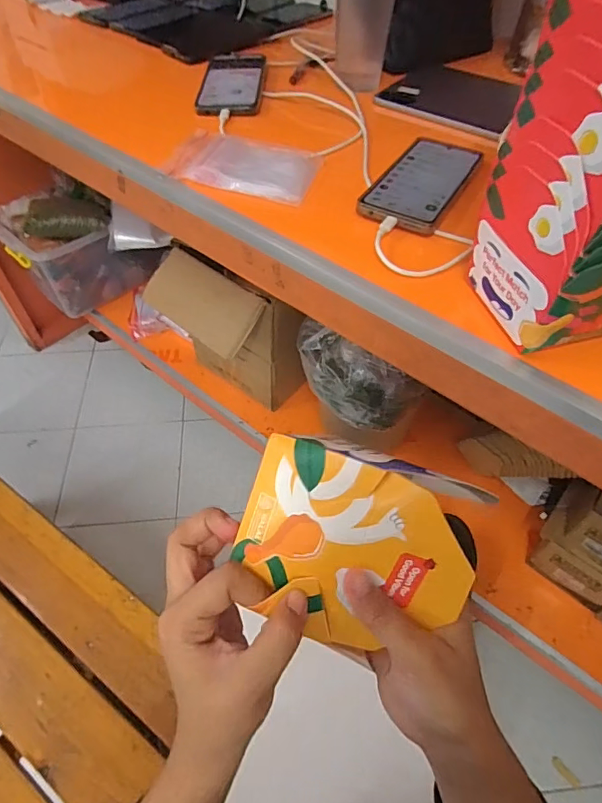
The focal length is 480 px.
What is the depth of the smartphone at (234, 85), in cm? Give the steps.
Edge pixels: (200, 86), (263, 86)
True size parallel to the image plane ≈ 8.6 cm
Size in pixels = 263 - 200 = 63 px
Distance from the camera = focal length · true size / size in pixels = 480 · 8.6 / 63 = 65.5 cm
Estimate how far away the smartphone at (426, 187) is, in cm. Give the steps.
Edge pixels: (357, 212), (481, 155)
True size parallel to the image plane ≈ 13.9 cm
Size in pixels = √((481 - 357)² + (212 - 155)²) = 136 px
Distance from the camera = focal length · true size / size in pixels = 480 · 13.9 / 136 = 49.1 cm
